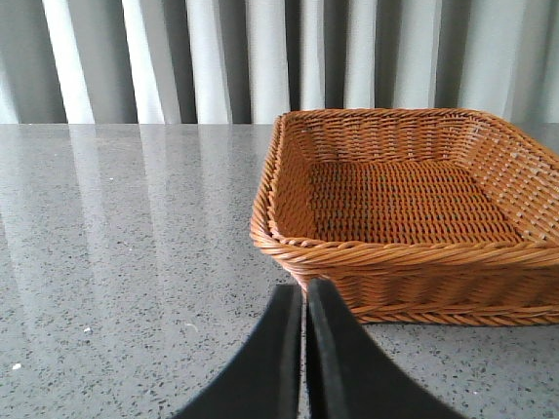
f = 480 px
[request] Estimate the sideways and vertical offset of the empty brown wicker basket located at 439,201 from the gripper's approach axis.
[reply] Right 12.6 cm, then down 9.4 cm.
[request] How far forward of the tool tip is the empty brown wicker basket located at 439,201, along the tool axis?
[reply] ~33.1 cm.
